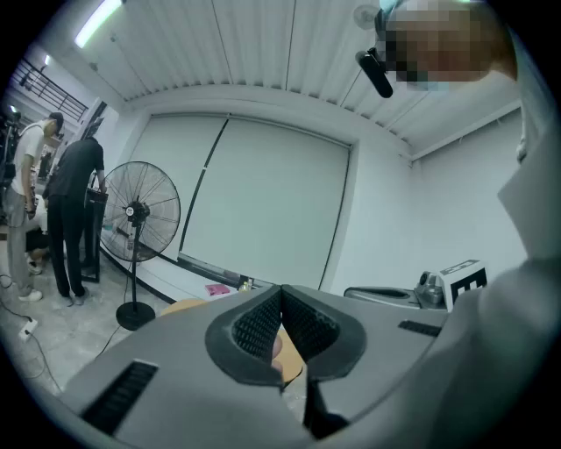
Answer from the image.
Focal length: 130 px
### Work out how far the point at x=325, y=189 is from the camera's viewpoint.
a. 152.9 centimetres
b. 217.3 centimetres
a.

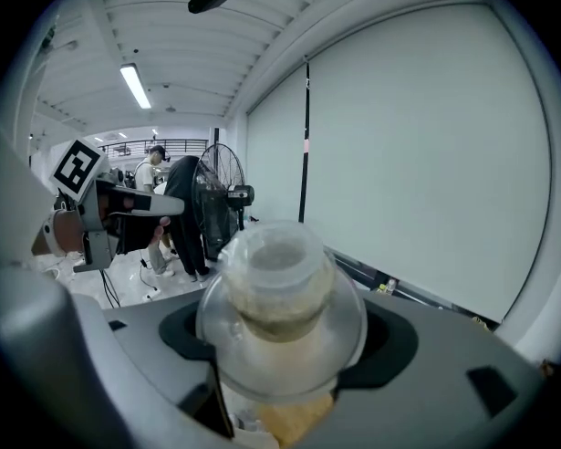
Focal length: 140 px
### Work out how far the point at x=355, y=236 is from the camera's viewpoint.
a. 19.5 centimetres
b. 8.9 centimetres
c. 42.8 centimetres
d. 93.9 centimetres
d.

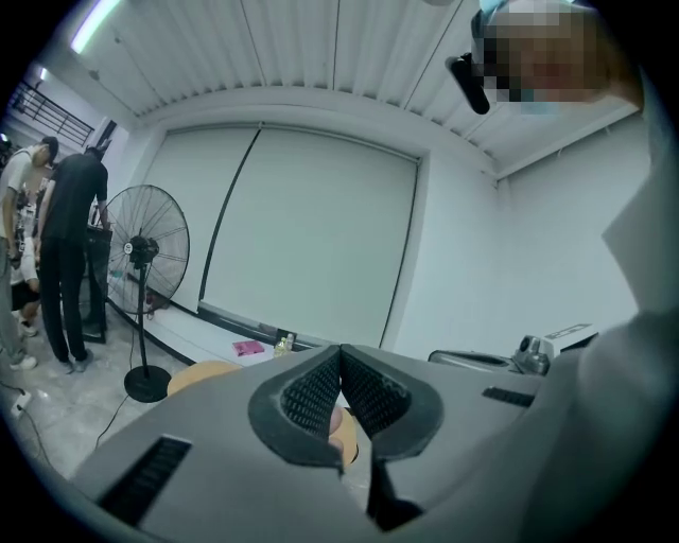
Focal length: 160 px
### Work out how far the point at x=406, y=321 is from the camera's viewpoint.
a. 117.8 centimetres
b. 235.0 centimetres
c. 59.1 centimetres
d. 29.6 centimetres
a.

